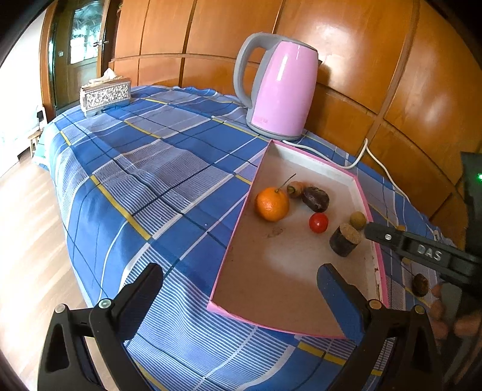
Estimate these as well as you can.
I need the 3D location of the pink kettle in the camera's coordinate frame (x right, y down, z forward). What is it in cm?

(8.1, -21.5, 33.3)

